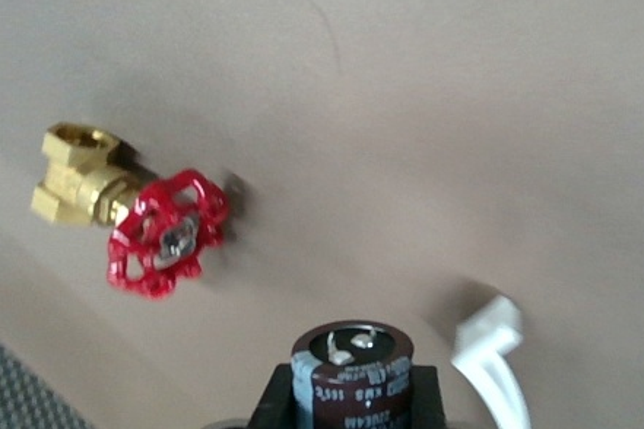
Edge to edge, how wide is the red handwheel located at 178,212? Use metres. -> 0.047 metres
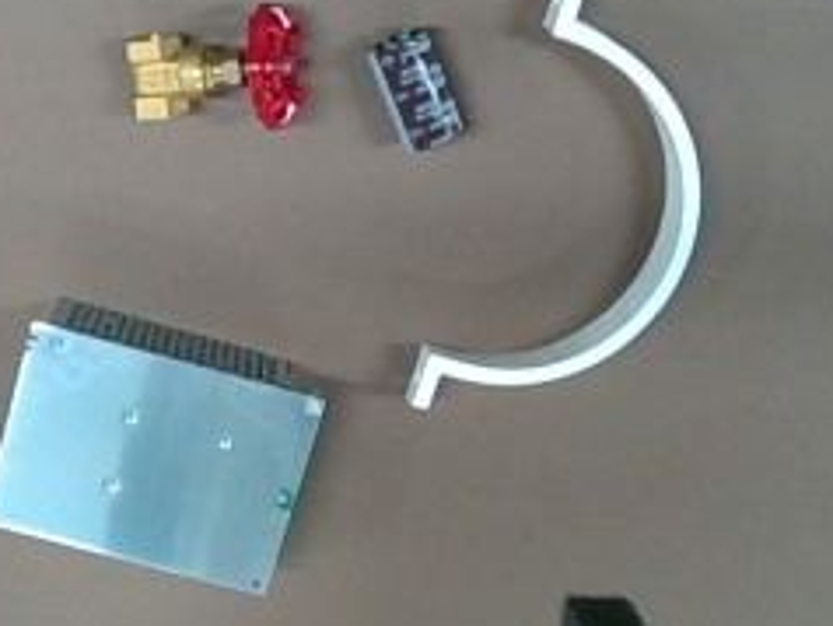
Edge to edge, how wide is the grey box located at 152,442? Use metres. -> 0.129 metres
